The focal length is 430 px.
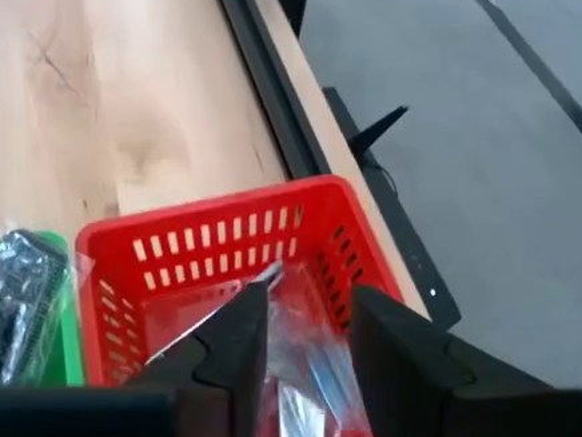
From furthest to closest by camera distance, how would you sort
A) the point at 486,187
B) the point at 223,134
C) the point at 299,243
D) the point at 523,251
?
1. the point at 486,187
2. the point at 523,251
3. the point at 223,134
4. the point at 299,243

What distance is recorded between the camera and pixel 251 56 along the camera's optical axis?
28.4 cm

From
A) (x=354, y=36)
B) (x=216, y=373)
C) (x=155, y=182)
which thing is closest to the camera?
(x=216, y=373)

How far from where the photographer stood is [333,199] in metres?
0.193

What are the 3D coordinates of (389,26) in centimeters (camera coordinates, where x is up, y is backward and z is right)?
(73.7, -168.5, 37.4)

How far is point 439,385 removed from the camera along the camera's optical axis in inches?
2.42

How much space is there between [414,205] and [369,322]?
1.209 m

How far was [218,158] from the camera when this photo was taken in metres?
0.257

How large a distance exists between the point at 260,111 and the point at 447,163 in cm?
118.9

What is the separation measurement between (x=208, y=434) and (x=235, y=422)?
1.7cm

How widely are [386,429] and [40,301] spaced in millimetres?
125

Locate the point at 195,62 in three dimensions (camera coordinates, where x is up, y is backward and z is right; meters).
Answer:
(0.107, -0.294, -0.065)

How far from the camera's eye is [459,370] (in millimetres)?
64

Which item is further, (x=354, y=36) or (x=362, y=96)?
(x=354, y=36)

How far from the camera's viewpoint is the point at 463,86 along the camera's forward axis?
1561 millimetres

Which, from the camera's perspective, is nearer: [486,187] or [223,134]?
[223,134]

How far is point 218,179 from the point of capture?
249mm

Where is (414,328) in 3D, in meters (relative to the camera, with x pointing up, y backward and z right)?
(-0.020, -0.079, 0.022)

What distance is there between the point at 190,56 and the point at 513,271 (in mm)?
1134

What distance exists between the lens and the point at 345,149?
0.261 meters

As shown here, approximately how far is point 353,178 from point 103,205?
140 mm

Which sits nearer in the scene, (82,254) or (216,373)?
(216,373)

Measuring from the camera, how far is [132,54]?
0.289 meters
